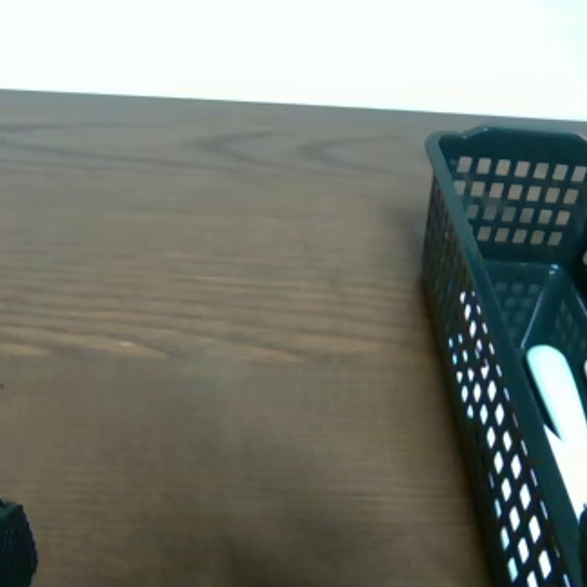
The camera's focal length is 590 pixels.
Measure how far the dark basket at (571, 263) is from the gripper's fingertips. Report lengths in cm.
34.7 cm

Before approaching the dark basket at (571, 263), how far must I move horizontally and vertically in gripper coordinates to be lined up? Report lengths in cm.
right by 17.9 cm, down by 5.9 cm

